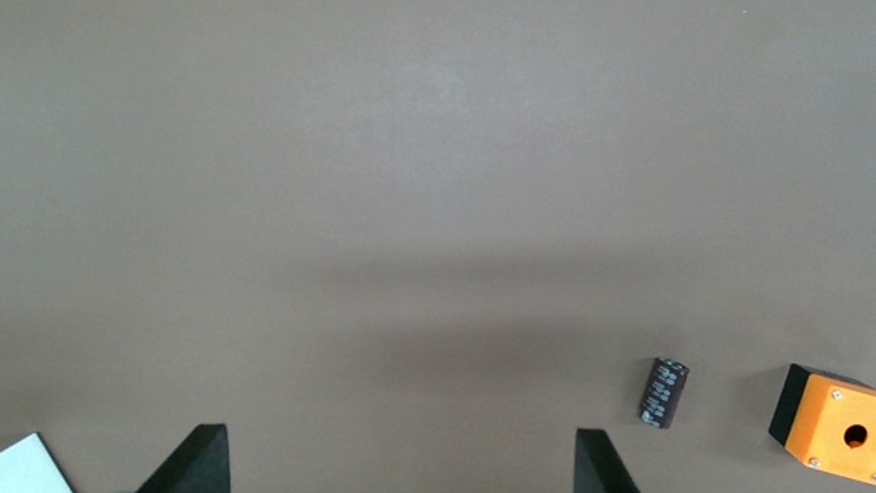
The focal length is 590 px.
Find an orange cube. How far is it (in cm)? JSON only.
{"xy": [840, 426], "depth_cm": 51.4}
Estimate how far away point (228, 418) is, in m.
0.599
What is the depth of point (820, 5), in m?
0.539
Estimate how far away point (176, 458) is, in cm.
12.9
